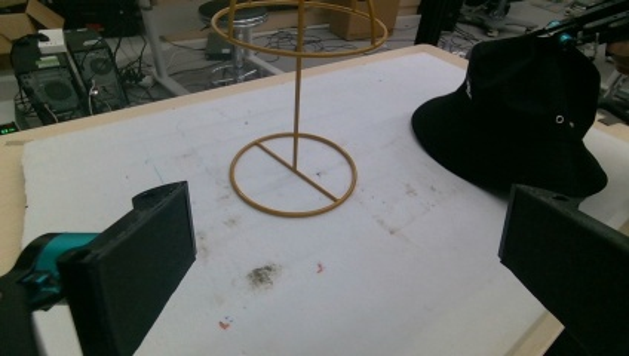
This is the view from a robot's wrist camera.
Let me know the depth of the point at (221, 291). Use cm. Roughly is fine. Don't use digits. Twenty-nine centimetres
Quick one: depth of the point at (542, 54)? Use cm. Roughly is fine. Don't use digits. Thirty-seven centimetres
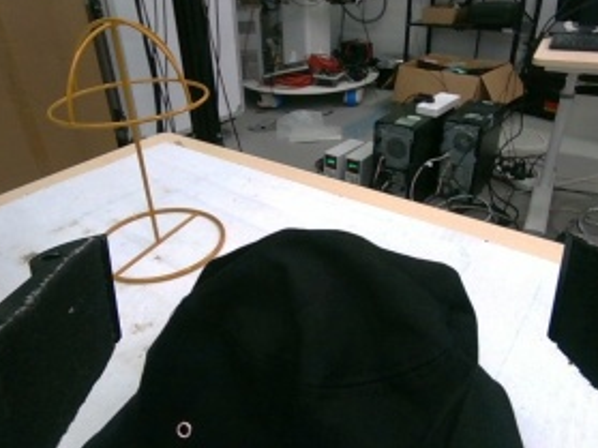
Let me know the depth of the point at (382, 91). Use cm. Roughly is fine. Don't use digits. Three hundred forty-two centimetres
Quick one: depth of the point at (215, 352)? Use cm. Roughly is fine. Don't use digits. Twenty-four centimetres
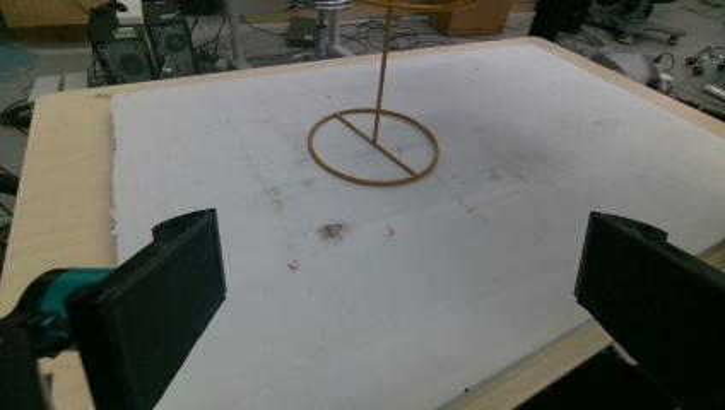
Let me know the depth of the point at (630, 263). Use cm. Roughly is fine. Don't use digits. Eight centimetres
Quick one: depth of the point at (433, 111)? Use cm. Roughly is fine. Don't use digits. Fifty-three centimetres
